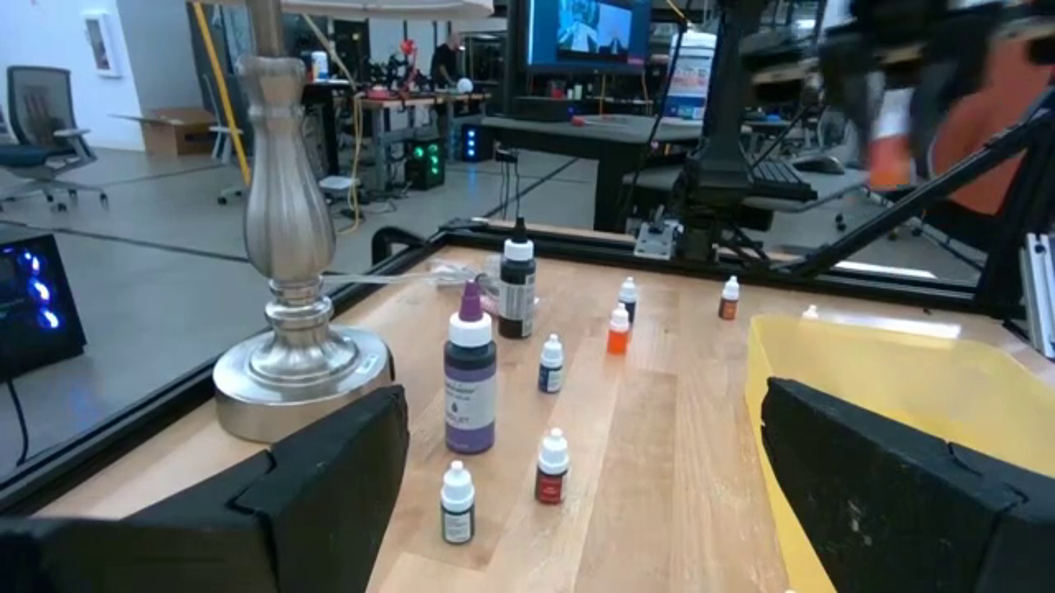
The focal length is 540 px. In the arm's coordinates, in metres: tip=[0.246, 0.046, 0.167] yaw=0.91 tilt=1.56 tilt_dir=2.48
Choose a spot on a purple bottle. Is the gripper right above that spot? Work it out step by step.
Purple bottle: at (470, 384)
Where the gripper would land: below the image
Error right in the image ≈ -0.043 m
Error up in the image ≈ 0.202 m
Image right, in the arm's axes = (cos(yaw), sin(yaw)) = (cos(0.91), sin(0.91)) = (0.614, 0.790)
Image up, in the arm's axes = (-sin(yaw), cos(yaw)) = (-0.790, 0.614)
Move = error right * image right + error up * image up = -0.043 * (0.614, 0.790) + 0.202 * (-0.790, 0.614) = (-0.186, 0.090) m
Target = tip + move = (0.246, 0.046) + (-0.186, 0.090) = (0.060, 0.136) m
Distance to move = sqrt((-0.186)^2 + 0.090^2) = 0.207 m
Lined up (within 0.02 m)? 0.207 >= 0.02, so no
